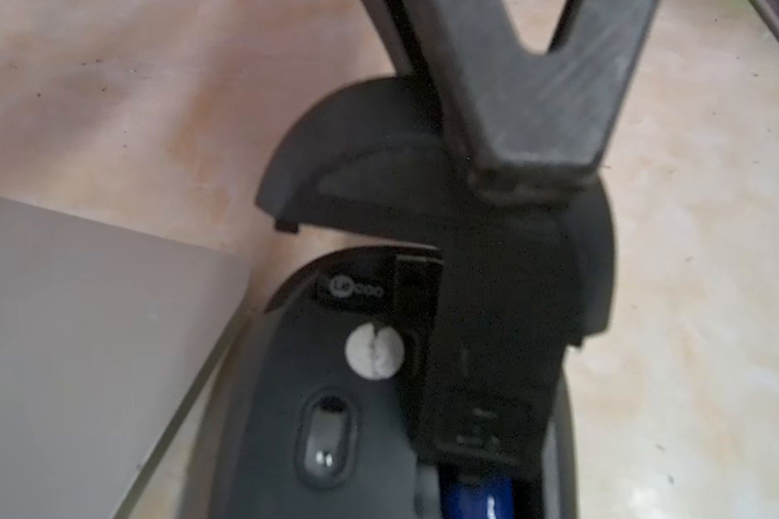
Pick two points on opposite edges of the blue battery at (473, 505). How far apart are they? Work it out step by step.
Real span: about 1.1 cm
Opposite edges: (441, 506), (512, 504)
Apparent span = sqrt((512 - 441)^2 + (506 - 504)^2) = 71 px
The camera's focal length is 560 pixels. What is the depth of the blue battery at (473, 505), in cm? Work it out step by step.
Distance from the camera = focal length * real span / apparent span = 560 * 1.1 / 71 = 8.7 cm
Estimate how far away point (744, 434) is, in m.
0.122
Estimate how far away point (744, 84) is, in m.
0.224
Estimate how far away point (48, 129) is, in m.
0.193
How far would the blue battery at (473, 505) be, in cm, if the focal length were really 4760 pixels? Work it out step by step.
Distance from the camera = focal length * real span / apparent span = 4760 * 1.1 / 71 = 73.7 cm
